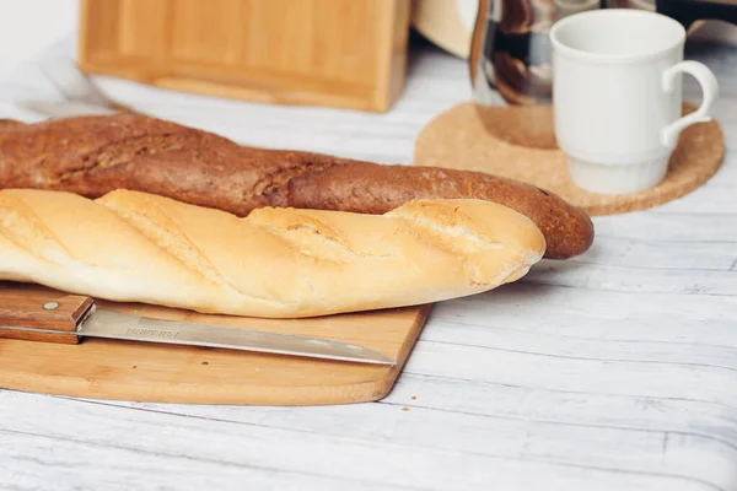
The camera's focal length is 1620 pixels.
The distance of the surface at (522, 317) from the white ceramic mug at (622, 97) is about 147 millimeters.
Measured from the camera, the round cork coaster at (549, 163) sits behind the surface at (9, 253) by 148 millimeters.
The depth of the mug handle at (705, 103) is 912 millimeters.
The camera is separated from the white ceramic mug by 901 millimeters.
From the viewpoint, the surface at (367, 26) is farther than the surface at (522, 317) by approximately 236 millimeters.
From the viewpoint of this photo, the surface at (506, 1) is 972 millimeters away.
